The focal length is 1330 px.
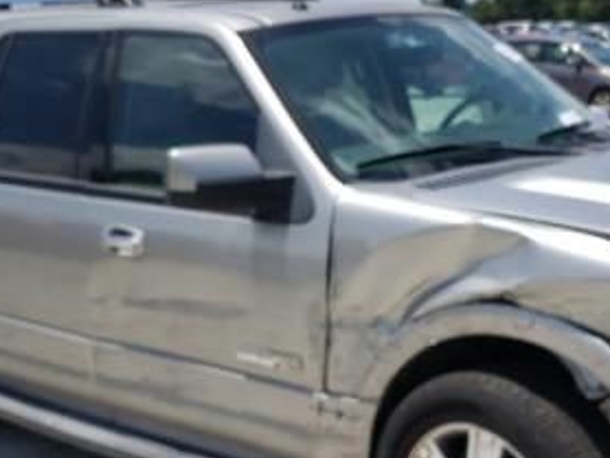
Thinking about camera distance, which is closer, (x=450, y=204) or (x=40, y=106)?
(x=450, y=204)

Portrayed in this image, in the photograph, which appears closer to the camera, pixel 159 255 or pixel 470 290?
pixel 470 290

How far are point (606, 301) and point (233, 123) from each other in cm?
151

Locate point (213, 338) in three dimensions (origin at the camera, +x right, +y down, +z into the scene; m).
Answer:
(-0.30, 0.36, 4.40)

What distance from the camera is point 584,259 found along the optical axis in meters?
3.46

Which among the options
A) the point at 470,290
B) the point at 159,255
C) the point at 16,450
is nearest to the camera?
the point at 470,290

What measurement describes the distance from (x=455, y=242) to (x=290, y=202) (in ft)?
2.03

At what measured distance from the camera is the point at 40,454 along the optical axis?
5.89 meters

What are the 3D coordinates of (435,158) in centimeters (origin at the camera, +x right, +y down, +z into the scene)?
(42, -23, 430)

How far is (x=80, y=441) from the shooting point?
194 inches

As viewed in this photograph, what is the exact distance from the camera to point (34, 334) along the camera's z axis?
5.15 meters

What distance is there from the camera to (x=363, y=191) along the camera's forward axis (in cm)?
402

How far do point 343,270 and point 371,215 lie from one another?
0.19 meters

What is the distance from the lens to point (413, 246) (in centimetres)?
383

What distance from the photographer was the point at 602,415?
11.4ft

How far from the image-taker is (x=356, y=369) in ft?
13.2

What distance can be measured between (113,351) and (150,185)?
0.63m

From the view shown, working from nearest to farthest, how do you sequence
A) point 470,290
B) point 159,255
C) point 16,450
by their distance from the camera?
1. point 470,290
2. point 159,255
3. point 16,450

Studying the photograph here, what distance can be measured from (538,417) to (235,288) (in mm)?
1204

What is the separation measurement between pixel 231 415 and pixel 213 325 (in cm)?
31

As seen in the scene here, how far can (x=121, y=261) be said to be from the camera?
184 inches

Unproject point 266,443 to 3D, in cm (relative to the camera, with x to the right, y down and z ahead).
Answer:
(-13, 71, 434)

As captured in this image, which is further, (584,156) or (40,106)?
(40,106)
